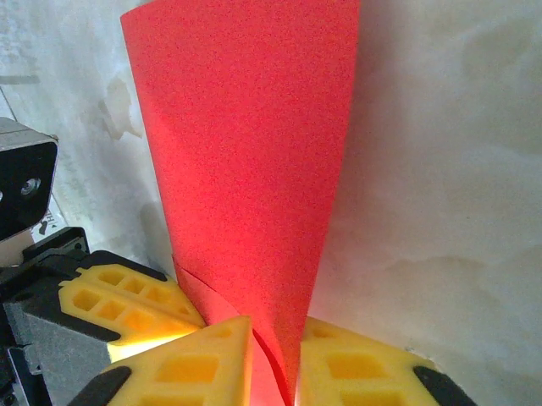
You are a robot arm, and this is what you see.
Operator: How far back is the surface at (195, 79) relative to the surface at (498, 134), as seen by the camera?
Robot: about 0.046 metres
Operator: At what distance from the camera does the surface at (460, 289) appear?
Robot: about 0.066 metres
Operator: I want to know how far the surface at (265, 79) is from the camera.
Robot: about 0.081 metres
